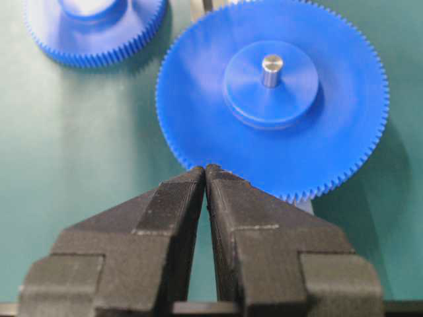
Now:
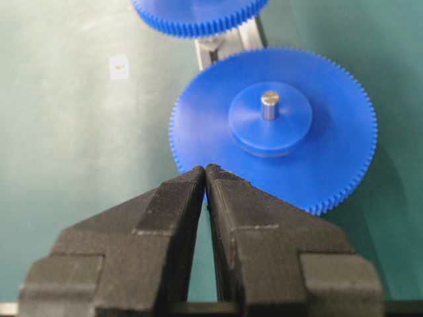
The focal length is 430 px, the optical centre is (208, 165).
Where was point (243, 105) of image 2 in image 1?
[240, 68]
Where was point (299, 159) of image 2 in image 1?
[300, 133]
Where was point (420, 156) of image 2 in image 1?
out of view
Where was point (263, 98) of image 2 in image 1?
[264, 63]
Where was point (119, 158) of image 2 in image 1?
[98, 119]
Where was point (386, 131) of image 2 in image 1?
[395, 99]
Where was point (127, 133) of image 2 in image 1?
[107, 89]
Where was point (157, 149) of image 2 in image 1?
[141, 110]
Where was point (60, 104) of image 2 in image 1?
[31, 52]
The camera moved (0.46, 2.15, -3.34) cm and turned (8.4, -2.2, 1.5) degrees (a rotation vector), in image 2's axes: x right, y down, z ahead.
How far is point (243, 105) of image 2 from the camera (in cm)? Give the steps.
Match in image 1: (240, 68)
Lens distortion: small
Corrected for the turn = (240, 68) rotated by (-8.4, 2.2, -1.5) degrees = (254, 131)
Disparity in y = 131 − 105 = 26 px
Pixels from centre = 131 − 165 = -34 px
Depth = (focal length × move down − pixels from centre × move ahead) / disparity = (430 × 2.15 − (-34) × (-3.34)) / 26 = (924.5 − 113.56) / 26 = 810.94 / 26 = 31.2 cm
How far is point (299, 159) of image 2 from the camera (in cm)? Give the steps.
Match in image 1: (300, 133)
Lens distortion: small
Corrected for the turn = (300, 133) rotated by (-8.4, 2.2, -1.5) degrees = (317, 194)
Disparity in y = 194 − 159 = 35 px
Pixels from centre = 194 − 165 = 29 px
Depth = (focal length × move down − pixels from centre × move ahead) / disparity = (430 × 2.15 − 29 × (-3.34)) / 35 = (924.5 − (-96.86)) / 35 = 1021.36 / 35 = 29.2 cm
